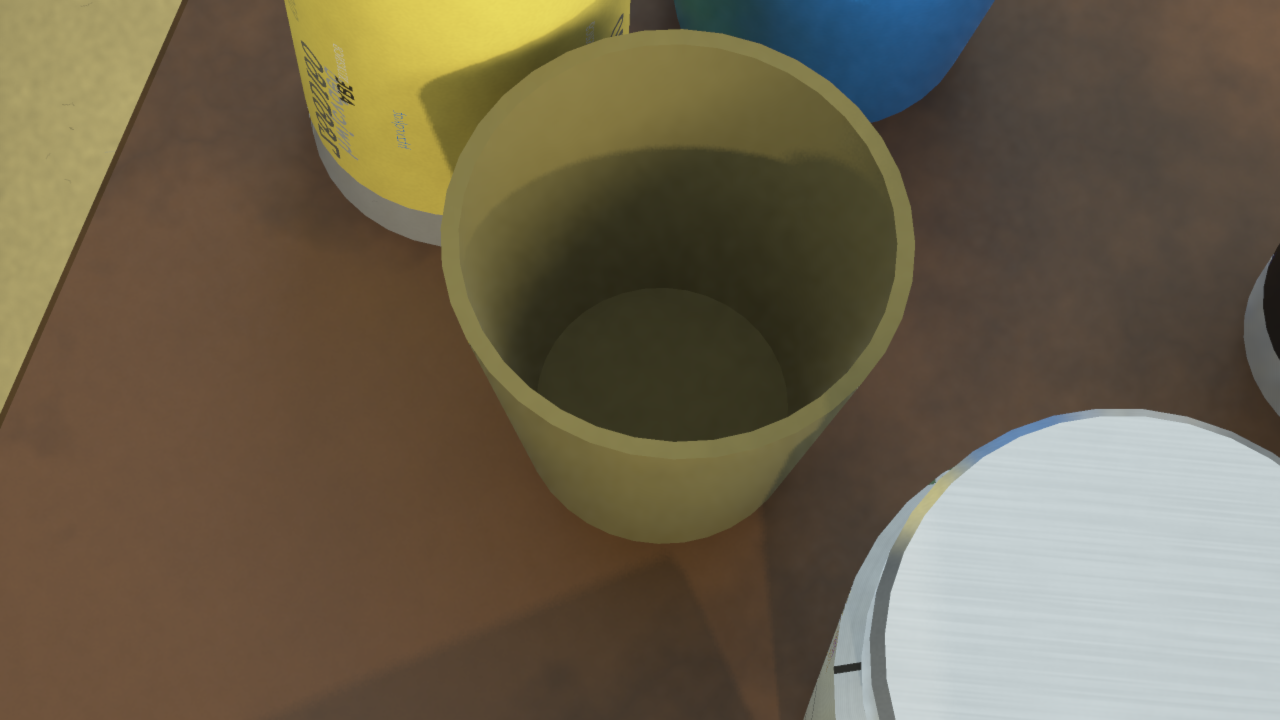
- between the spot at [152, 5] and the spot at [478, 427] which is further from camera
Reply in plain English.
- The spot at [152, 5], I'd say.
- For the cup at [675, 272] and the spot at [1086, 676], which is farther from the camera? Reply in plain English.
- Farther: the cup at [675, 272]
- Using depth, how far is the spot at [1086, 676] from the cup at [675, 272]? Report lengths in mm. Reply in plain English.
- Estimated: 153 mm.
